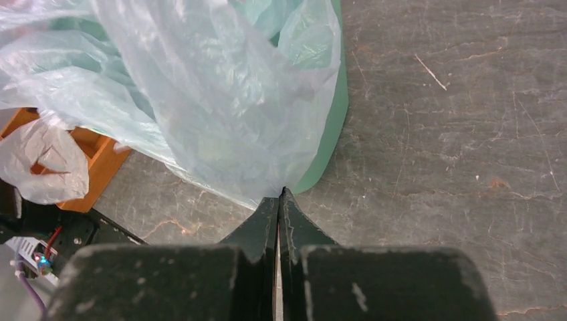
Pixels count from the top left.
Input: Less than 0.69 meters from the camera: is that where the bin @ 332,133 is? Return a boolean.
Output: true
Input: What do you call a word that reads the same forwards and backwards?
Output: A palindrome
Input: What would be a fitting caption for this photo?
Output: A robot gripper reaches toward a green container lined with a translucent plastic bag.
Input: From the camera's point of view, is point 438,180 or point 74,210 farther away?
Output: point 74,210
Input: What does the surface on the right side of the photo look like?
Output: It is a dull grey, scuffed surface with scratches and a few brownish marks.
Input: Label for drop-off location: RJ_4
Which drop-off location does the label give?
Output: The label gives the drop-off location as RJ_4.
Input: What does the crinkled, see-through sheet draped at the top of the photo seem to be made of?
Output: Thin plastic film
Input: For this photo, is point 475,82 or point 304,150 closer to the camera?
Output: point 304,150
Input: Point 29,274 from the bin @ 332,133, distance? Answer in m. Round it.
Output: 0.56 meters
